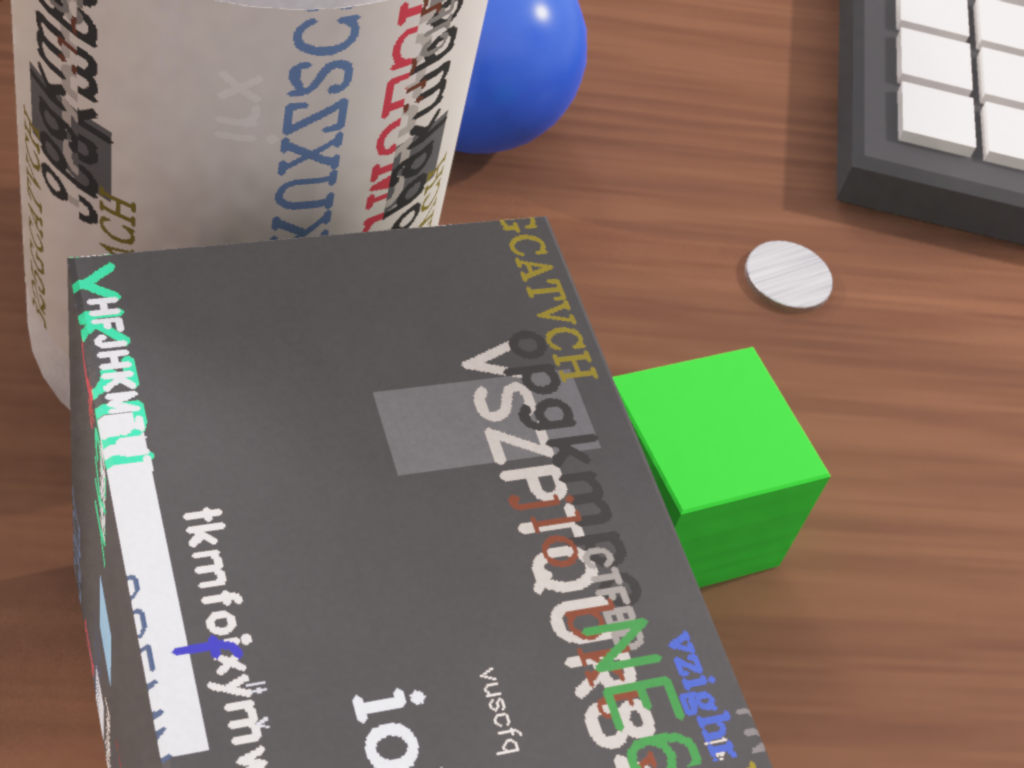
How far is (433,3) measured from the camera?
0.227 m

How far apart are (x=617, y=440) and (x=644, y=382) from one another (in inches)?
2.75

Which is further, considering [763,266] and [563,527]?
[763,266]

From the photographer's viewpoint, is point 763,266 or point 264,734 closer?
point 264,734

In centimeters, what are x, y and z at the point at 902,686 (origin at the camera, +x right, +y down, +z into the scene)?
(6.7, 5.2, 29.1)

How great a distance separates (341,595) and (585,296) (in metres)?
0.150

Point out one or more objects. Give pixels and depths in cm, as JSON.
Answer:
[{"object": "cube", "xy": [725, 460], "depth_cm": 27.8}]

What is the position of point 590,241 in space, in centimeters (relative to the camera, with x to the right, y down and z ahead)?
(1.6, -2.9, 34.4)

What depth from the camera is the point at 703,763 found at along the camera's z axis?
0.190m

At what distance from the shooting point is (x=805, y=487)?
28.0 centimetres

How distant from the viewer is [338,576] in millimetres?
196

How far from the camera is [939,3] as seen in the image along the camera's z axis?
389 mm

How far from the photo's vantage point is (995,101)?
0.373m

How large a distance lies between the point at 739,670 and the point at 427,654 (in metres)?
0.108

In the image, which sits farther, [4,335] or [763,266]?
[763,266]

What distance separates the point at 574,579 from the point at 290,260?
0.193 feet

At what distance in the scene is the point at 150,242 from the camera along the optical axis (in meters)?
0.250

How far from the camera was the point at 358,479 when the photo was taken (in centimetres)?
20.5
